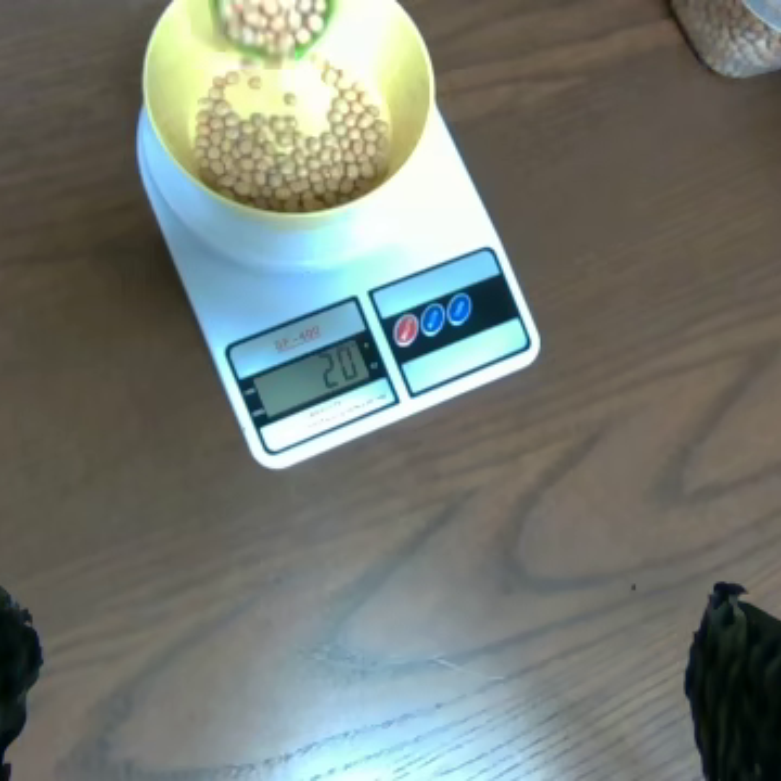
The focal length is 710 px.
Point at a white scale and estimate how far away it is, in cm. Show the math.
Position in the image: (356, 337)
Opposite edges: (188, 300), (474, 185)
Size in pixels = √((474 − 188)² + (300 − 185)²) = 308 px
Actual size ≈ 15.2 cm
Depth = focal length × actual size ÷ size in pixels = 710 × 15.2 ÷ 308 = 35.0 cm
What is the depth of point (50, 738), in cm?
30.8
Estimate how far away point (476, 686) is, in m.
0.331
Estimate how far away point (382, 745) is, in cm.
32.2
